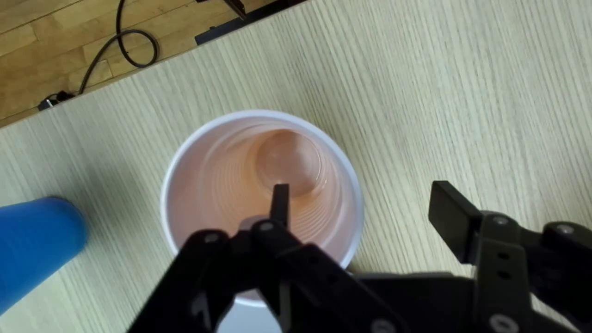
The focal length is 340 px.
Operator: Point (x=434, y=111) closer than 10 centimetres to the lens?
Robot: No.
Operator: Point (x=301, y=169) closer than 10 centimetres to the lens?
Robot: No.
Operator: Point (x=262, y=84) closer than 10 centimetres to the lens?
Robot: No.
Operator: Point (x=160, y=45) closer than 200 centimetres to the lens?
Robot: Yes.
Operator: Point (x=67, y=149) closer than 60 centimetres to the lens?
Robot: Yes.
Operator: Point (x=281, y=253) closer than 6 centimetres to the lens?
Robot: No.
